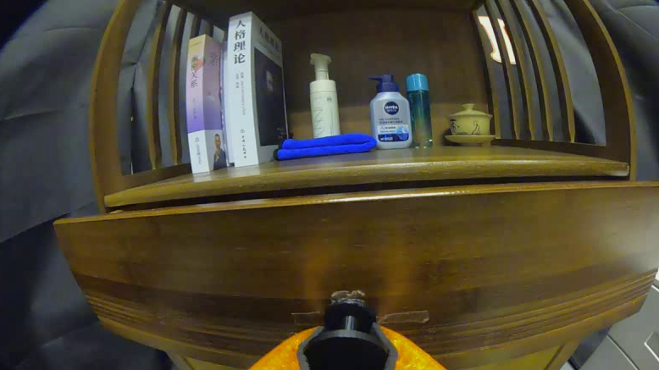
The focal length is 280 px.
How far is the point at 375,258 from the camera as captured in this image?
4.85 inches

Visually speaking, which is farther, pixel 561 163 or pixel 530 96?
pixel 530 96

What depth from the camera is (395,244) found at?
0.396 ft

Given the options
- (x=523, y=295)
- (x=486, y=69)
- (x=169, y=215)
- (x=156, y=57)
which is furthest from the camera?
(x=486, y=69)

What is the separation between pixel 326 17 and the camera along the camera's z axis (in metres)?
0.491

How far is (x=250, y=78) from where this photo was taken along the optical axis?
32.9 cm

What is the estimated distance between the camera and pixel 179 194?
210 millimetres

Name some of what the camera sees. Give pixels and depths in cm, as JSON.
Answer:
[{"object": "blue-capped lotion bottle", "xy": [390, 115], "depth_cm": 40.5}, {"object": "small lidded cup", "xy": [470, 124], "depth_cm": 39.7}, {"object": "folded blue cloth", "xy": [325, 146], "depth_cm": 37.1}, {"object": "white pump bottle", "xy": [323, 97], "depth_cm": 42.0}]

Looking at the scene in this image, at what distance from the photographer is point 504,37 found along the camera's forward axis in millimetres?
343

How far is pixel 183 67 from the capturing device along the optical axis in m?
0.357

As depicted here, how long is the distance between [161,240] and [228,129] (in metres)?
0.264

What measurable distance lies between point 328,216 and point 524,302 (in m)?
0.123

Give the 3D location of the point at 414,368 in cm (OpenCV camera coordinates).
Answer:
(3.1, 7.9, 7.9)

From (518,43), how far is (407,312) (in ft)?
1.525

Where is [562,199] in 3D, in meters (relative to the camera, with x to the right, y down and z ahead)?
(0.115, 0.003, 0.102)

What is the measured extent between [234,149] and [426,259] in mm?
301

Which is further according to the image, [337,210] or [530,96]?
[530,96]

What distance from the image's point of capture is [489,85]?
1.468 feet
